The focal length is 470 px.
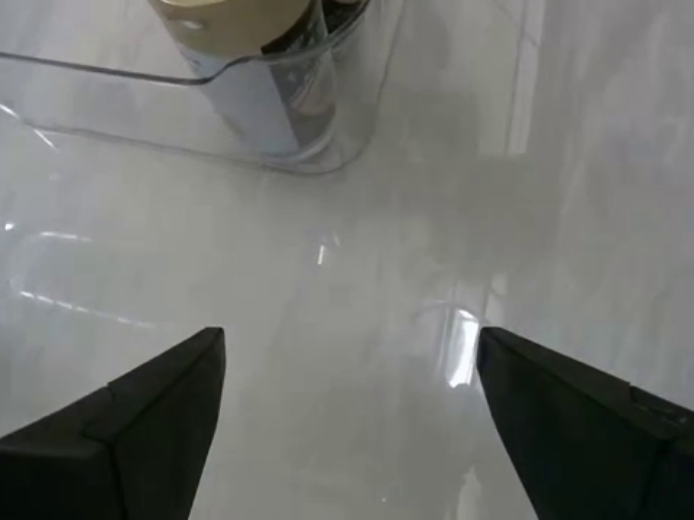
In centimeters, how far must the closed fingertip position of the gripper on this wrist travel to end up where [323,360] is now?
11.7

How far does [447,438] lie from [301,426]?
66mm

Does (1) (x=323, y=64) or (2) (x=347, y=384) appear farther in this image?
(2) (x=347, y=384)

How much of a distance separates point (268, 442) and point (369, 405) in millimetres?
51

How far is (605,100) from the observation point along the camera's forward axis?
241 mm

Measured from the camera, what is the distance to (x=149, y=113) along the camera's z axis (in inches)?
10.52

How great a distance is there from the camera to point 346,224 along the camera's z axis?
238mm

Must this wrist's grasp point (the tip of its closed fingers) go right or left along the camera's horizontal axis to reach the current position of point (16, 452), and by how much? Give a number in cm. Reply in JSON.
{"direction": "left", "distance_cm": 3.2}

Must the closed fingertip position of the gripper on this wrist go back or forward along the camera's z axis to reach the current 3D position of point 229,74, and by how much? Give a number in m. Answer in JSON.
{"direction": "forward", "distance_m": 0.058}

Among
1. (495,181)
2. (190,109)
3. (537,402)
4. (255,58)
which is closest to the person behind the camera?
(537,402)

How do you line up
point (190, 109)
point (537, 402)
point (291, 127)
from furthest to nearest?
point (190, 109)
point (291, 127)
point (537, 402)

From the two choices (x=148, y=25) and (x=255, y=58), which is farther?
(x=148, y=25)

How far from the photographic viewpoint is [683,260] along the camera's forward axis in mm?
219

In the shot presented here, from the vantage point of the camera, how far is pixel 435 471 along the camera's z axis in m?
0.206

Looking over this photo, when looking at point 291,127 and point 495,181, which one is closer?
point 291,127

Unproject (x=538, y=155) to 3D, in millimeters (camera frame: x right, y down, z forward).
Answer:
(93, -51, 237)

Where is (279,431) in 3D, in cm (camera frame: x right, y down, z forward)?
(-3.2, 8.0, 21.6)

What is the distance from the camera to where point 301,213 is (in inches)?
9.53

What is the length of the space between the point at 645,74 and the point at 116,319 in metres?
0.295

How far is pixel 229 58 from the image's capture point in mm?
161

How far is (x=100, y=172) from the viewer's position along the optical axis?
0.261 m

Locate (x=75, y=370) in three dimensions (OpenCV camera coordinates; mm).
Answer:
(-142, 58, 232)

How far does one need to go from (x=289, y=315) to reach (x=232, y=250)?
0.047 m

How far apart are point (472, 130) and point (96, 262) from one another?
212 millimetres

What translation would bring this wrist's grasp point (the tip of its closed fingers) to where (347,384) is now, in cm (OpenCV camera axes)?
(-0.1, 3.8, 10.9)

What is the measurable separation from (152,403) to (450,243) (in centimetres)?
18.4

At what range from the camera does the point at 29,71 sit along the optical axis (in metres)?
0.285
